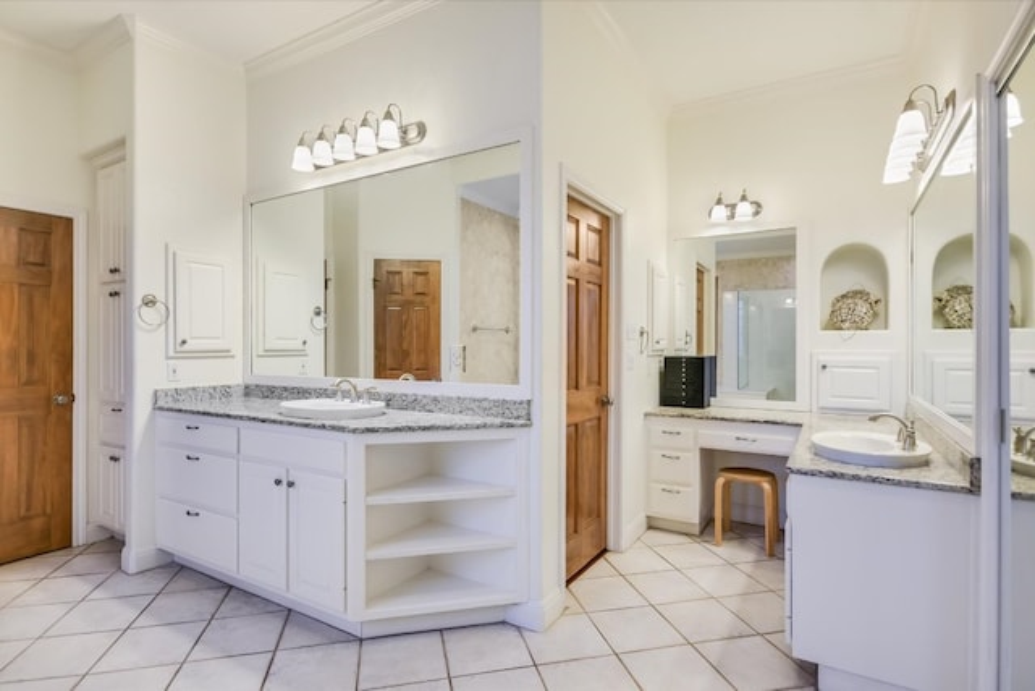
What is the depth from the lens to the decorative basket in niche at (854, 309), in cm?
325.0
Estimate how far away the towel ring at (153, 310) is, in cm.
288.1
